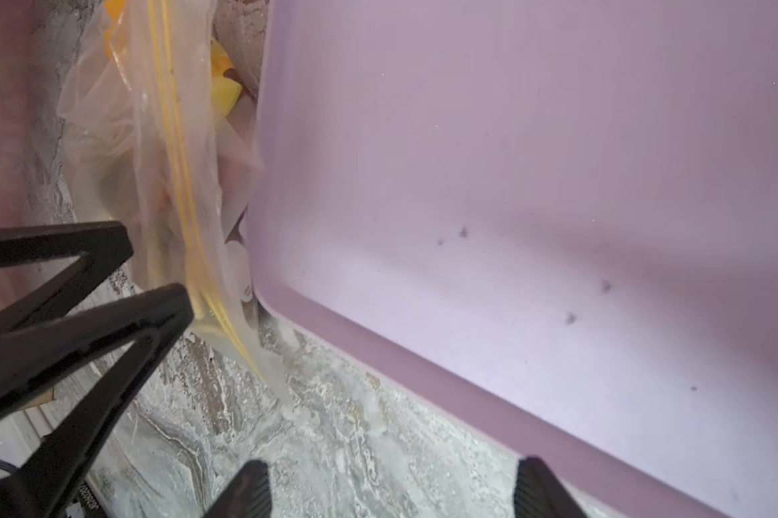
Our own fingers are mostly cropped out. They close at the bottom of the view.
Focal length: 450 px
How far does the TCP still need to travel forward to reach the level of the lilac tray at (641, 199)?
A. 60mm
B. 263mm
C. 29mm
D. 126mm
A.
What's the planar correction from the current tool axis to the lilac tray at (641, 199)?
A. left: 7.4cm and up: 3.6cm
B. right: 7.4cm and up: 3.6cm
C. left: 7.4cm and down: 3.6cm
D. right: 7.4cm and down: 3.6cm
B.
